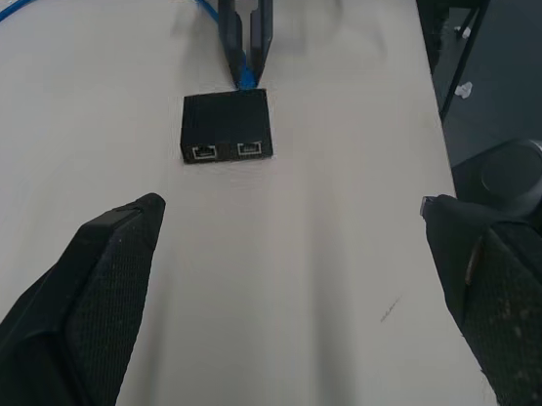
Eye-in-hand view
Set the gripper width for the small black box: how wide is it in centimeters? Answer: 5.5 cm.
